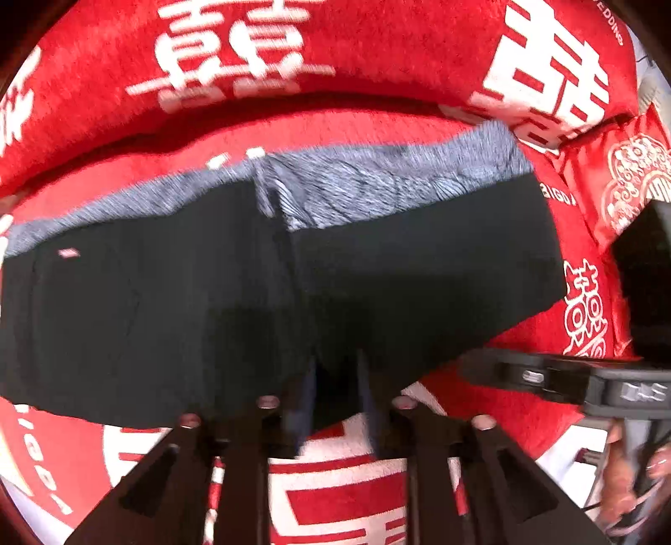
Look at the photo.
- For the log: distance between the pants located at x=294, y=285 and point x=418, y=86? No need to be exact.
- 25 centimetres.
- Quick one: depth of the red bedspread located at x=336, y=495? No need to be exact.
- 14 centimetres.
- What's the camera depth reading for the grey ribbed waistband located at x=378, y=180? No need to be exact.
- 17 centimetres.
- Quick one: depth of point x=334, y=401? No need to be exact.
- 15 centimetres.
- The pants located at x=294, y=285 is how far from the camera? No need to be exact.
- 16 centimetres.
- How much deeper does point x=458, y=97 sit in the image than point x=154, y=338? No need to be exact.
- 8 centimetres.
